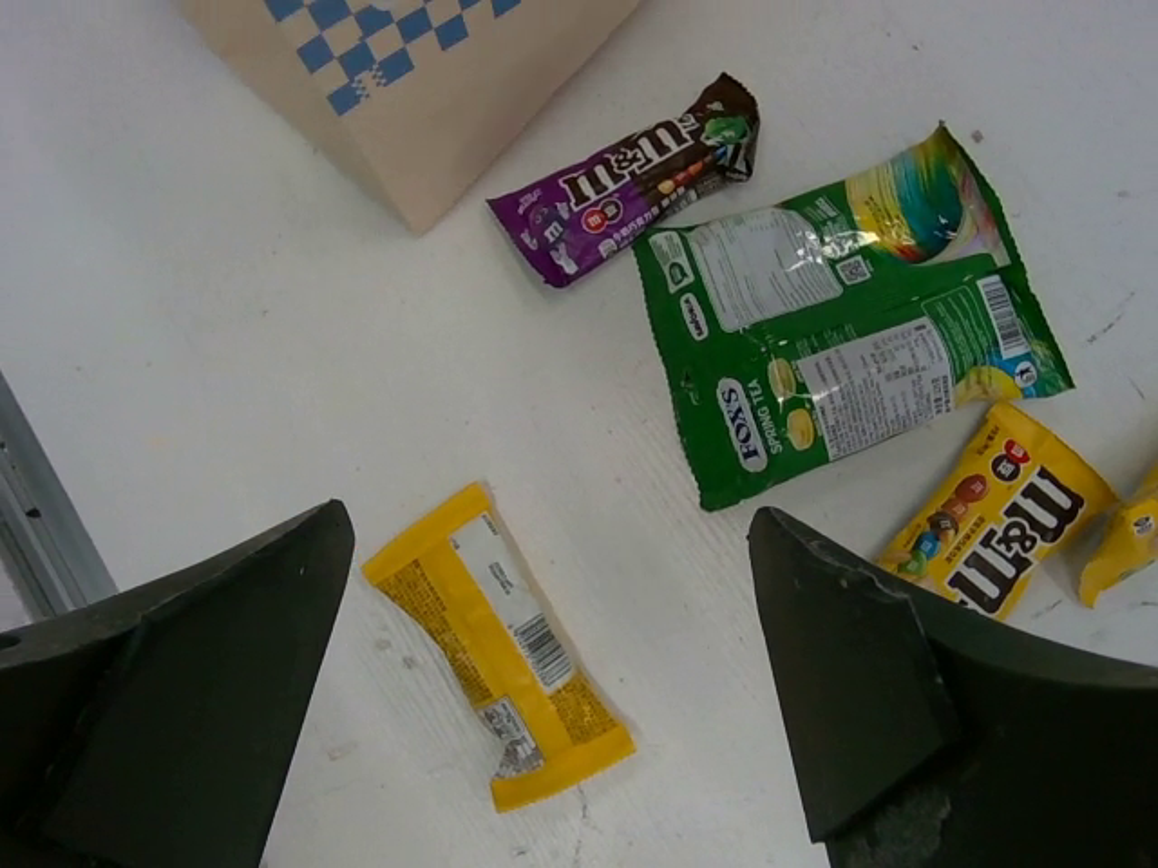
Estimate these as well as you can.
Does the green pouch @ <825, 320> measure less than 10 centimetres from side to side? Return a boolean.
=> false
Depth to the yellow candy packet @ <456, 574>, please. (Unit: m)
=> approximately 0.318 metres
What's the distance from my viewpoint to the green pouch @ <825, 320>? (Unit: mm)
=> approximately 315 millimetres
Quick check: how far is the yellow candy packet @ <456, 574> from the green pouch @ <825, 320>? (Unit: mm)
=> approximately 200 millimetres
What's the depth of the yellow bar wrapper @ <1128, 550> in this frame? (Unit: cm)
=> approximately 28.2 centimetres
